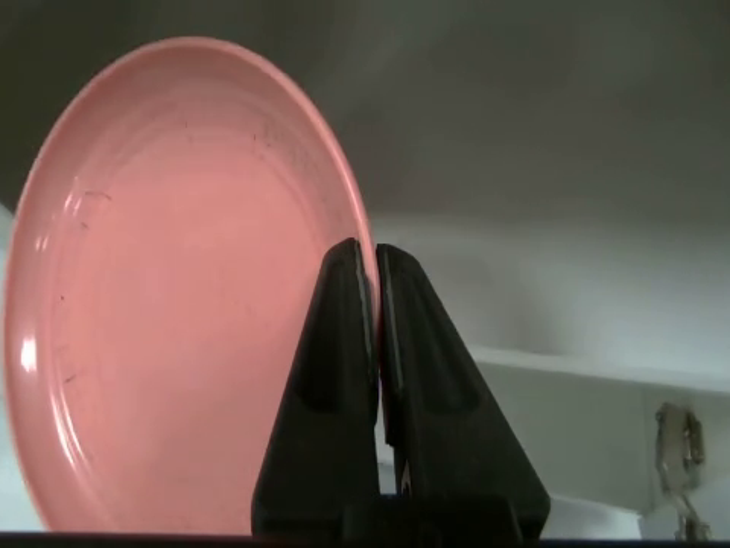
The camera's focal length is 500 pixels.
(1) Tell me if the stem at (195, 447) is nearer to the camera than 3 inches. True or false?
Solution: not in this picture
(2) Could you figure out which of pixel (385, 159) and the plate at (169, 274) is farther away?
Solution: pixel (385, 159)
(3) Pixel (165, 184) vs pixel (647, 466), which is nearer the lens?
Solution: pixel (165, 184)
